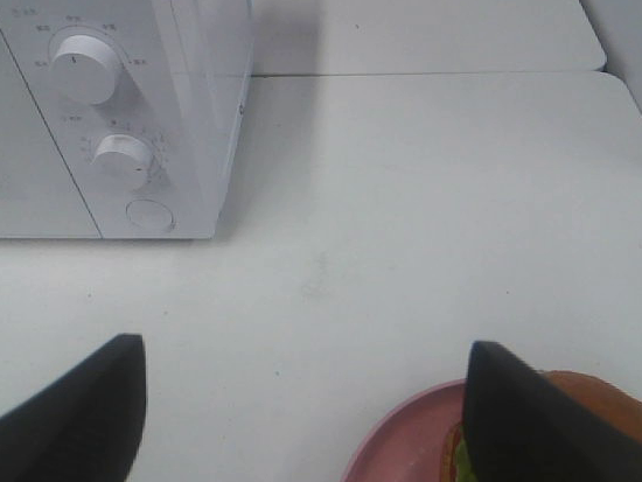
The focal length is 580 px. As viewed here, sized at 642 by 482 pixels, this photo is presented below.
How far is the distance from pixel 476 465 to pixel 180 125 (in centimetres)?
31.7

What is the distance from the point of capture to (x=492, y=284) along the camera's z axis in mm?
452

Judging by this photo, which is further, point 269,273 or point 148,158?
point 269,273

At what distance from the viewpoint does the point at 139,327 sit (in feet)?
1.437

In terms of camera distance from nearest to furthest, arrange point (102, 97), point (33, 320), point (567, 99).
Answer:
point (102, 97), point (33, 320), point (567, 99)

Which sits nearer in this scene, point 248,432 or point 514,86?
point 248,432

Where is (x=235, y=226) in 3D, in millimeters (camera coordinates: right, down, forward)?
(-73, -12, 497)

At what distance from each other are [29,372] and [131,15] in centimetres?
26.0

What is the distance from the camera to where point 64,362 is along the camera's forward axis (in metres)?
0.422

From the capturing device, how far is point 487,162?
0.536 meters

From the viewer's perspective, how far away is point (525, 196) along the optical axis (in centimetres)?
50.8

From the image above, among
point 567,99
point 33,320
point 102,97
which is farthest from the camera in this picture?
point 567,99

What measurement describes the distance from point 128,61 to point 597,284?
0.367 meters

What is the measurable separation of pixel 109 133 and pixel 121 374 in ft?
1.053

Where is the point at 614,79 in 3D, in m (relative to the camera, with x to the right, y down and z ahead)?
(0.300, -0.165, 0.605)

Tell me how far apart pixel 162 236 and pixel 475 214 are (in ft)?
0.857

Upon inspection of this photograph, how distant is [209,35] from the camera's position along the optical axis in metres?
0.443

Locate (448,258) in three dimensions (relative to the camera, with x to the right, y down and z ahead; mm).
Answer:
(102, 14, 468)

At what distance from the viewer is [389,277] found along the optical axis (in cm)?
45.8

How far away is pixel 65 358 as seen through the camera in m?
0.424

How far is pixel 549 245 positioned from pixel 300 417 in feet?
0.794

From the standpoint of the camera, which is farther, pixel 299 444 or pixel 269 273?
pixel 269 273

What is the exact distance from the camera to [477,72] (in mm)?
620
